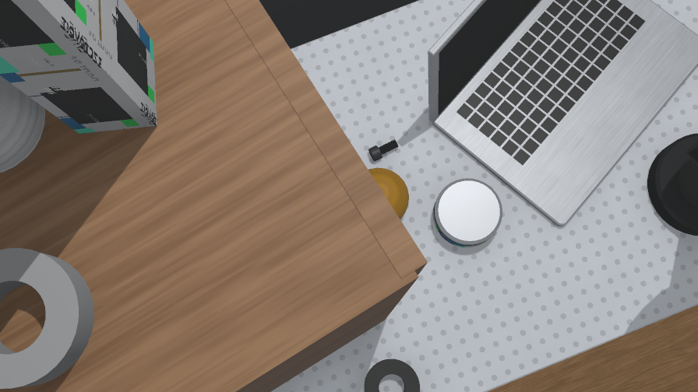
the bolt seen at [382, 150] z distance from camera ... 97.0 centimetres.
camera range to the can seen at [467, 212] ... 92.9 centimetres.
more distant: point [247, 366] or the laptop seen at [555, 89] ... The laptop seen at [555, 89].
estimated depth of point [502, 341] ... 93.2 centimetres.
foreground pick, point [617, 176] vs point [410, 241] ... Point [410, 241].
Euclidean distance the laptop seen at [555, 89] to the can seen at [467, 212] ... 21.0 centimetres.
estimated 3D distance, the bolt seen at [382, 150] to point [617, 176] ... 30.9 centimetres.
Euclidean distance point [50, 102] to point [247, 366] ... 14.4 centimetres.
